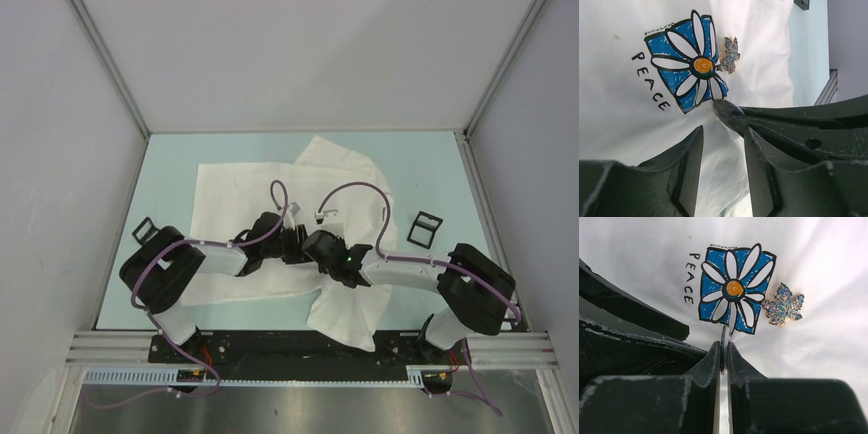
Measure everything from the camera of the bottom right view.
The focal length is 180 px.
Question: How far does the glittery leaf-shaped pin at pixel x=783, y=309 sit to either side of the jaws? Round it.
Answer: right 6cm

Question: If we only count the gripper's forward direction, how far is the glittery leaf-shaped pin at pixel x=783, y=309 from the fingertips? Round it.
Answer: 4cm

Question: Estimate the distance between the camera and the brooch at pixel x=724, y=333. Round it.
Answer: 16cm

